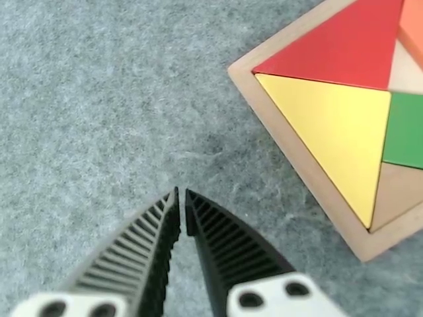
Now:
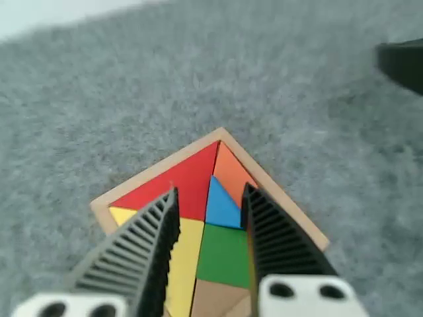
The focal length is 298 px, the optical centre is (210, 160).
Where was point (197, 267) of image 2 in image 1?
[382, 150]
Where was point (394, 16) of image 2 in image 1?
out of view
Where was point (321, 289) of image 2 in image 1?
on the gripper
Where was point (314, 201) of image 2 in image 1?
out of view
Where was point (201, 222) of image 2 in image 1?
[384, 91]
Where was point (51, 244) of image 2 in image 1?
[186, 122]
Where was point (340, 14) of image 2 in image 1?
out of view
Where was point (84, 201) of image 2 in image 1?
[215, 72]
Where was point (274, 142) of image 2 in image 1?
out of view
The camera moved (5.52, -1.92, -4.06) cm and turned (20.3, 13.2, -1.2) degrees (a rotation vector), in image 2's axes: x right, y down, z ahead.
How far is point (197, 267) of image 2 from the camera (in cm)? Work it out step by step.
In image 1: (382, 150)
Lens distortion: small
Corrected for the turn = (382, 150) rotated by (-20.3, -13.2, 1.2) degrees = (305, 258)
Shift in x = 305 - 197 = 108 px
Pixels from centre = 305 - 210 = 95 px
Depth = (focal length × move right - pixels from centre × move ahead) / shift = (298 × 5.52 - 95 × (-4.06)) / 108 = (1644.96 - (-385.7)) / 108 = 2030.66 / 108 = 18.8 cm
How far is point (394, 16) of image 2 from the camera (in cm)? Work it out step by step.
In image 1: out of view, so can't triangulate
Depth by eye ≈ 35.9 cm
